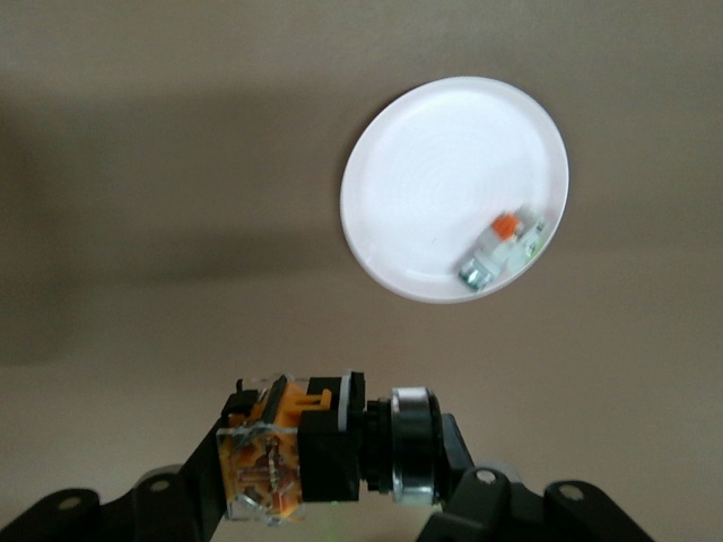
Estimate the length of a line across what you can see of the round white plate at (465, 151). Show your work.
True size ≈ 18.8 cm
Edge pixels: (370, 274), (539, 105)
Apparent size = sqrt((539 - 370)^2 + (274 - 105)^2) = 239 px
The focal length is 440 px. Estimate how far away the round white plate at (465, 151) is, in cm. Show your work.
Depth = focal length * true size / apparent size = 440 * 18.8 / 239 = 34.6 cm
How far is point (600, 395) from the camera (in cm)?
47.3
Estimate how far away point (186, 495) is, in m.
0.107
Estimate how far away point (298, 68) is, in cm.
31.9
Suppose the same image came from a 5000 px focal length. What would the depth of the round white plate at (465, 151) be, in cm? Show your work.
Depth = focal length * true size / apparent size = 5000 * 18.8 / 239 = 393.3 cm
